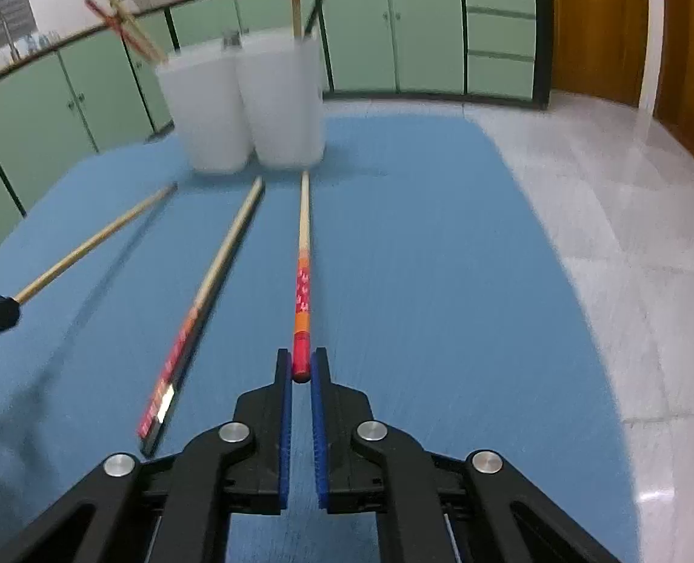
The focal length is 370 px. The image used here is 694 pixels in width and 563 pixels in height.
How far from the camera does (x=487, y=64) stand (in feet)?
5.19

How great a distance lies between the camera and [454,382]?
0.576 ft

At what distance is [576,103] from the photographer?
5.993 ft

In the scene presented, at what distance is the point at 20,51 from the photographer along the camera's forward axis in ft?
3.69

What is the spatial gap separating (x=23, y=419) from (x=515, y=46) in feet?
6.93

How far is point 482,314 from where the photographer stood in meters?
0.20

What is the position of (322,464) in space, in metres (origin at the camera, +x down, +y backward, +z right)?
(0.038, -0.071, -0.004)

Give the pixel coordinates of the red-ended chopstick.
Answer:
(302,288)

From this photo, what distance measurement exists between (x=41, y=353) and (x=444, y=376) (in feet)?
0.88

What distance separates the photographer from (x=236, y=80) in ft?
0.93

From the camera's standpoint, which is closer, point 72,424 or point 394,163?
point 72,424

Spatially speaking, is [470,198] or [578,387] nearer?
[578,387]

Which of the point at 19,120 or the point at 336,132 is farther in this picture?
the point at 19,120

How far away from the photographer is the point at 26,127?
0.99m

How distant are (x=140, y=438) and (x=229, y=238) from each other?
15.5 centimetres

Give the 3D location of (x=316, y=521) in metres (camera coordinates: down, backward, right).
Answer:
(0.101, -0.132, -0.010)

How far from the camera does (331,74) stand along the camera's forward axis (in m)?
1.82

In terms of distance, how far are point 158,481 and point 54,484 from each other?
15.5 cm
